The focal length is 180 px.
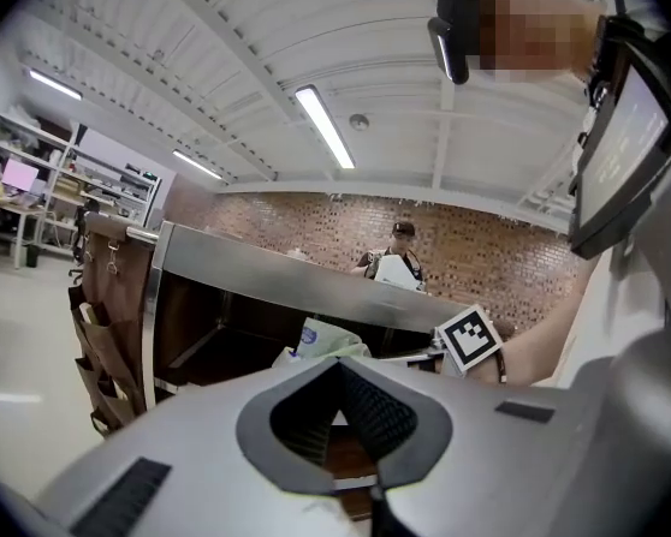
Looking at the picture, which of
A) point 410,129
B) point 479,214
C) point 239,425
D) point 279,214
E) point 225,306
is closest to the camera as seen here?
point 239,425

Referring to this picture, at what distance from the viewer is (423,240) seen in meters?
2.216

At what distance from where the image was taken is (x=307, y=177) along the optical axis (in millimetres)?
2942

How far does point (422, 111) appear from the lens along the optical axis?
1237 millimetres

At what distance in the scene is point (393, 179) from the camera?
242.8 centimetres

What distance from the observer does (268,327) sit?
65.5 centimetres

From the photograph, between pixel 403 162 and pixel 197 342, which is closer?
pixel 197 342

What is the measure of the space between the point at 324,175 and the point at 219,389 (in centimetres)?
320.4

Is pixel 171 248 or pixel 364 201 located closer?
pixel 171 248

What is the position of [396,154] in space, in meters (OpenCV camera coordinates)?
(0.776, -1.442, 2.022)

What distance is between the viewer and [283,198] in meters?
3.005

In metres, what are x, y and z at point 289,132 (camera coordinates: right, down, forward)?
(-0.608, -1.838, 2.062)

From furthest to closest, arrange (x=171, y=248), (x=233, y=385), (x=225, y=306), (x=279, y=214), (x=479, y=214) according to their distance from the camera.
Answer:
(x=279, y=214) → (x=479, y=214) → (x=225, y=306) → (x=171, y=248) → (x=233, y=385)

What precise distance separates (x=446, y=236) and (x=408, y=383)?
253.4 centimetres

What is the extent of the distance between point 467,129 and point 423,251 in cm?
147.2

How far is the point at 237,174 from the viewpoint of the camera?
3359 mm

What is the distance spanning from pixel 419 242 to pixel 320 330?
90.62 inches

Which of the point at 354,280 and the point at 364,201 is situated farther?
the point at 364,201

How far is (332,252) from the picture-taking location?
8.358ft

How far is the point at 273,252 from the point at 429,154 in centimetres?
240.4

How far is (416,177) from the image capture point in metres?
2.299

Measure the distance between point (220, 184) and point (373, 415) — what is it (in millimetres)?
4898

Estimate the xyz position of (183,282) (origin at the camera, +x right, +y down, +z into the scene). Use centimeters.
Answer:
(-32.4, 3.1, 31.6)
